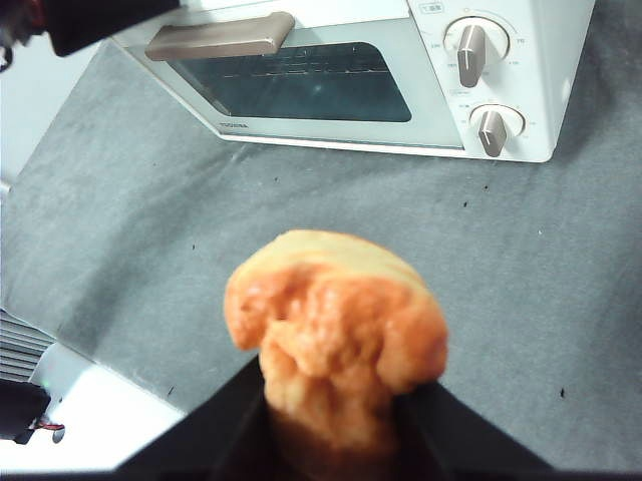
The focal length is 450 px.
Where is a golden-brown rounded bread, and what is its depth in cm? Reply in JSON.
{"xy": [336, 325], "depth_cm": 7.8}
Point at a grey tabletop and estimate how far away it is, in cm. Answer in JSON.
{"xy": [562, 291], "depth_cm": 32.5}
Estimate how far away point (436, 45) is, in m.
0.268
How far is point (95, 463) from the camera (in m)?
0.459
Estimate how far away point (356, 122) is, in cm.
39.8
